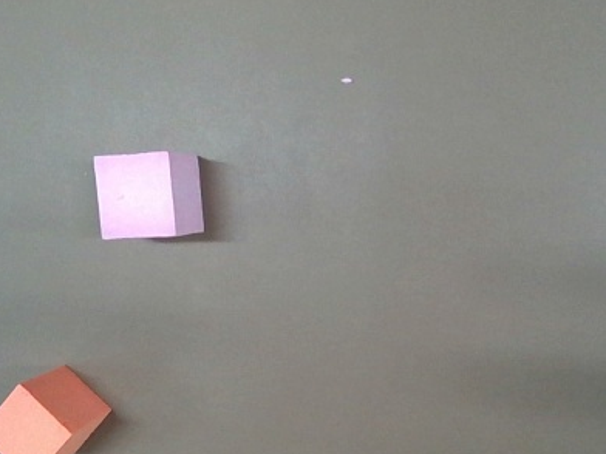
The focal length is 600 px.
Is it more than 10 inches from the camera to the loose orange cube @ x=45, y=423? Return JSON.
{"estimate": true}
What depth does the camera see the loose pink cube @ x=149, y=195 at (inches)? Return JSON.
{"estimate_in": 17.9}
Order point x=0, y=152 and point x=483, y=280 by distance to the camera: which is closest? Return JSON.
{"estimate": "point x=483, y=280"}
